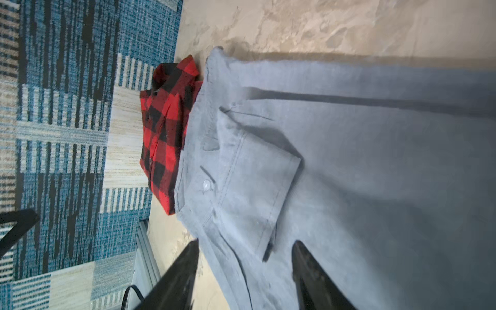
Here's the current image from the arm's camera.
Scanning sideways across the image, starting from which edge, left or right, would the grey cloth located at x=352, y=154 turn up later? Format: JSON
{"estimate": "left"}

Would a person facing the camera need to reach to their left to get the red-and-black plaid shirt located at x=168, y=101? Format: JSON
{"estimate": "no"}

